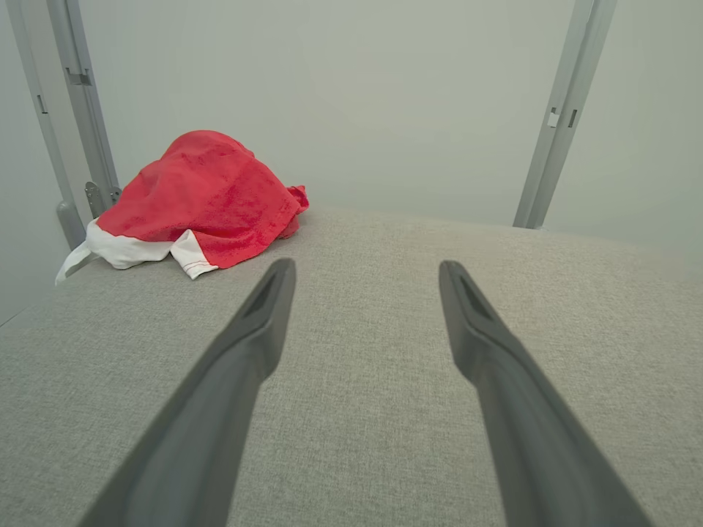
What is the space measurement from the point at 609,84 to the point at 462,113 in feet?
0.912

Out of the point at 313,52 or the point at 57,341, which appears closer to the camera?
the point at 57,341

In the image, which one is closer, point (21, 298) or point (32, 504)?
point (32, 504)

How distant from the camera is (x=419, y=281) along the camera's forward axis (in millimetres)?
351

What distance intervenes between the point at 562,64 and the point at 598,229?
37.1 cm

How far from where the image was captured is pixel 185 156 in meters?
0.411

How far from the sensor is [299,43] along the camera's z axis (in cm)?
67.4

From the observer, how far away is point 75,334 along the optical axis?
0.284 meters

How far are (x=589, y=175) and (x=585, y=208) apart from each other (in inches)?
2.98

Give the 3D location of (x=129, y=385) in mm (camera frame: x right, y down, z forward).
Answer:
(-151, 83, 244)

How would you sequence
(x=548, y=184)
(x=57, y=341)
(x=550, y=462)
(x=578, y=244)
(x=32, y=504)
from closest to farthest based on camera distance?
(x=550, y=462), (x=32, y=504), (x=57, y=341), (x=578, y=244), (x=548, y=184)

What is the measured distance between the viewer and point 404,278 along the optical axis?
355 millimetres

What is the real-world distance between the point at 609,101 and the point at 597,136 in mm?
67

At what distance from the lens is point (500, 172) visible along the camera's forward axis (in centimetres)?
75.2

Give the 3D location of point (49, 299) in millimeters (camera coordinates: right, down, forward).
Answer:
(-283, 34, 330)

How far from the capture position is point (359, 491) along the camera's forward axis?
19.8 cm

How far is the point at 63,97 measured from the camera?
0.734m

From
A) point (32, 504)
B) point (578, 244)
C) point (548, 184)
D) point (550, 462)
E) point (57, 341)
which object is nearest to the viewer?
point (550, 462)

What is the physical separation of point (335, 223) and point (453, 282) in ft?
1.242

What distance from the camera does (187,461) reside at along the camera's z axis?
0.058m

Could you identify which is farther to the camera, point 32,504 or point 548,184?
point 548,184

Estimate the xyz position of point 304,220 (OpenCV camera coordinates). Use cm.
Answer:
(-6.1, -5.7, 46.8)

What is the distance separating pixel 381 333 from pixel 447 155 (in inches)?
22.46
